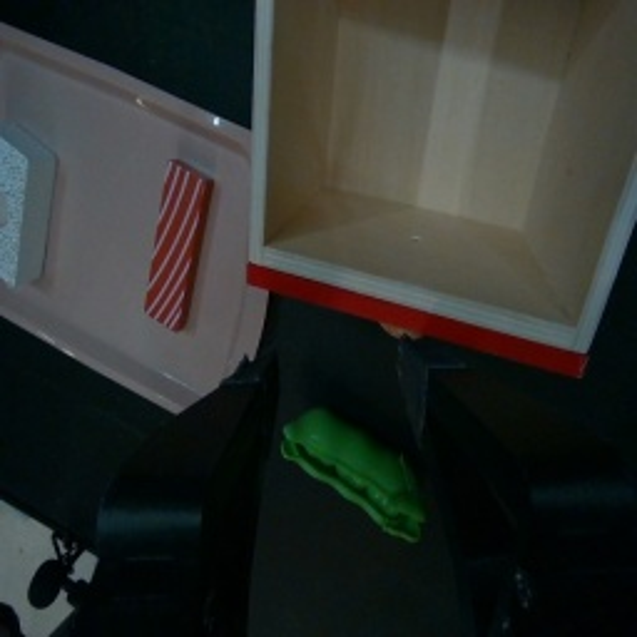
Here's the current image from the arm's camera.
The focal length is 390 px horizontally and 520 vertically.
Is the pink tray seen at (100, 274) less than 40 centimetres from the camera? Yes
What's the distance from my viewpoint to the point at (150, 100)? Tell me briefly. I'd say 16.4 centimetres.
Taking the point at (334, 140) as the closer one, how much farther is the point at (195, 386)? Tell me briefly. That's about 3.8 centimetres.
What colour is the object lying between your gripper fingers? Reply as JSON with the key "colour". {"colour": "green"}
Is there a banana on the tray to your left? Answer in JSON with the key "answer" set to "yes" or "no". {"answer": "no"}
What distance separates the point at (384, 135) from the camera? Tell me briefly. 15.5 centimetres or so.
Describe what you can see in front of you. An open wooden box or drawer with a red front edge sits at the upper right, and it looks almost empty. To the left is a pale pink tray holding a striped block and a speckled, pale angular object. A pod-shaped item lies on the dark surface between the gripper's black fingers.
